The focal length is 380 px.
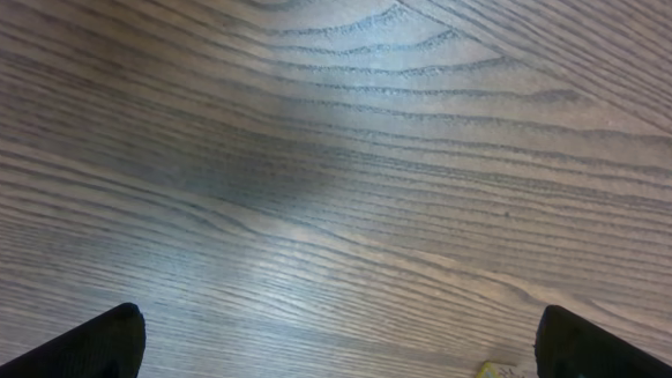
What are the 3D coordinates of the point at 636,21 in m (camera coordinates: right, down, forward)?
(0.163, -0.091, 0.202)

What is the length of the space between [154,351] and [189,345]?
0.021m

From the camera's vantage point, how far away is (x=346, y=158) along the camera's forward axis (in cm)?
20.2

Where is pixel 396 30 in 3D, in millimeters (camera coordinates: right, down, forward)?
(30, -77, 183)

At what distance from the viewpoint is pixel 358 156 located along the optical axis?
8.00 inches

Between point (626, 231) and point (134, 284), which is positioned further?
point (626, 231)

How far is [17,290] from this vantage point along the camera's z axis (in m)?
0.198

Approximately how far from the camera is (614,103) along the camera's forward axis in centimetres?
21.8

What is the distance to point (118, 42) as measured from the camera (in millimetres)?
165

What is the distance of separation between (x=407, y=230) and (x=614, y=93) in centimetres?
14.4

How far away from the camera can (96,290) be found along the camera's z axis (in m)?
0.205

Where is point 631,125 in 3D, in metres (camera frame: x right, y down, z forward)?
(0.179, -0.039, 0.226)

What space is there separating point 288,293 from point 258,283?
1.9 centimetres

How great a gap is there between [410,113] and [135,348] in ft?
0.528

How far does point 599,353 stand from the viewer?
7.1 cm

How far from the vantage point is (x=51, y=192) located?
183mm

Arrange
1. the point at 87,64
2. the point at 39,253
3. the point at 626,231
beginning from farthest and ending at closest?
the point at 626,231
the point at 39,253
the point at 87,64

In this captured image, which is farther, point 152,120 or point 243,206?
point 243,206

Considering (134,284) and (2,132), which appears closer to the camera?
(2,132)

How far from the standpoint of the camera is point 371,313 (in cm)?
24.4

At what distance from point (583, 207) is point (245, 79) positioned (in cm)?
22.3

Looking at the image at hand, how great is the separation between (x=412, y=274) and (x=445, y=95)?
0.111 meters

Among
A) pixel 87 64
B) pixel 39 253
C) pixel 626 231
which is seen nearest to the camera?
pixel 87 64
